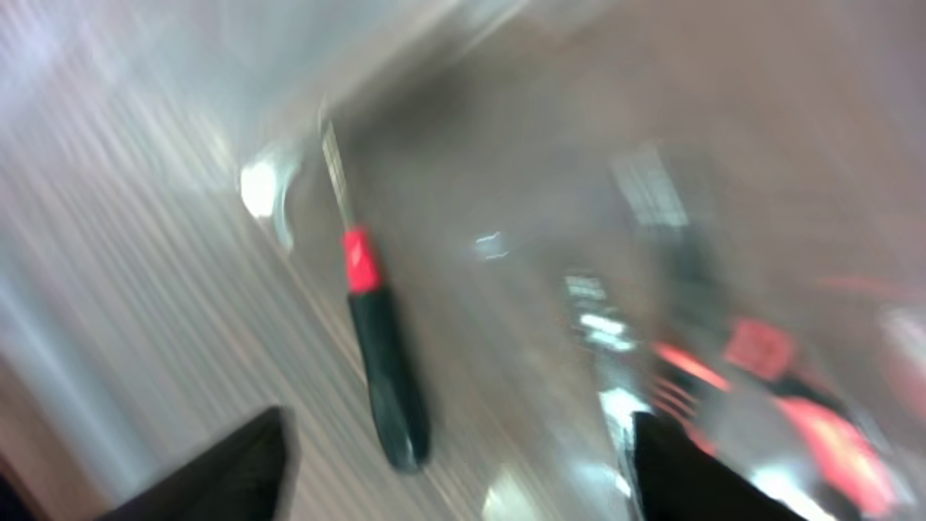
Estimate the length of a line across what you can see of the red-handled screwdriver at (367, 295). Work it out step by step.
Real size: about 14.4 cm
Opposite edges: (320, 122), (415, 471)
Size in pixels = sqrt((415 - 320)^2 + (471 - 122)^2) = 362 px
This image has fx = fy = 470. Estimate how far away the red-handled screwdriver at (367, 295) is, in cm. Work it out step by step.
Distance = focal length * real size / size in pixels = 470 * 14.4 / 362 = 18.7 cm
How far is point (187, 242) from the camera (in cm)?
20.8
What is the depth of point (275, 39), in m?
0.186
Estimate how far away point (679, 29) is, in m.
0.160
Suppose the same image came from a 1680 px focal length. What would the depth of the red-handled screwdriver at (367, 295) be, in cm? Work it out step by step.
Distance = focal length * real size / size in pixels = 1680 * 14.4 / 362 = 66.8 cm
